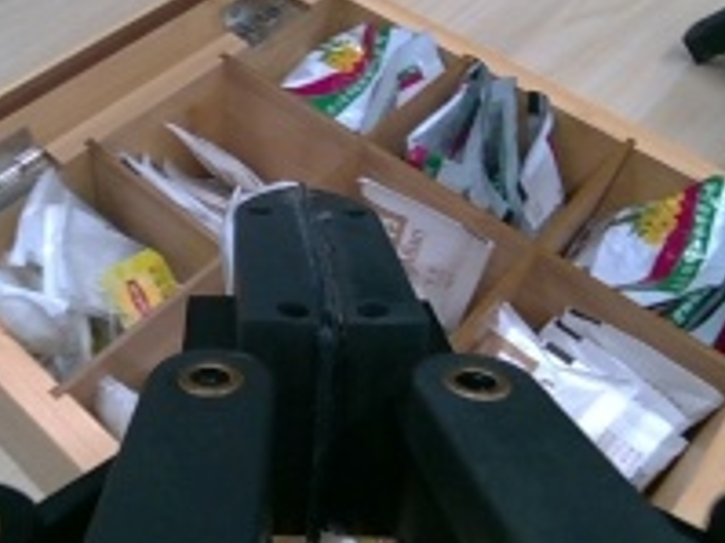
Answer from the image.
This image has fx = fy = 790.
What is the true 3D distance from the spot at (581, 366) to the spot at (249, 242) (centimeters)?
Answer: Approximately 18.6 cm
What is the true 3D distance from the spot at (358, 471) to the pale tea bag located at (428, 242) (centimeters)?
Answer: Approximately 19.6 cm
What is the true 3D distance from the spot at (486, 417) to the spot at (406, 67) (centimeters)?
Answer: Approximately 26.7 cm
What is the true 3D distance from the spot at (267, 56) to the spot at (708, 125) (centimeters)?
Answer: Approximately 24.3 cm
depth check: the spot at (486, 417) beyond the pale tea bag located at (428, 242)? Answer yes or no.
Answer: No
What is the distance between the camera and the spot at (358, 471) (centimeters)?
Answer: Approximately 8.8 cm
